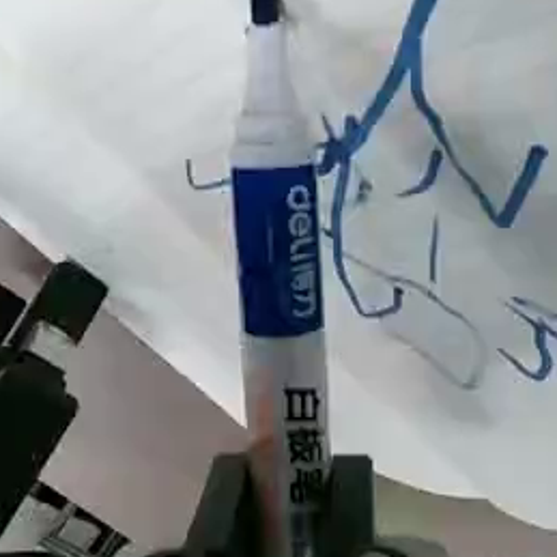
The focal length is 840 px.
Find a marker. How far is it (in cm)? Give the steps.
Position in the image: (272, 149)
Edges: (244, 342), (324, 337)
Size in pixels = √((324 − 244)² + (342 − 337)²) = 80 px
True size ≈ 1.3 cm
Distance = focal length × true size / size in pixels = 840 × 1.3 / 80 = 13.7 cm
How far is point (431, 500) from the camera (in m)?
0.335
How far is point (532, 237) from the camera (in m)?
0.151
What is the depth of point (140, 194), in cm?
21.9
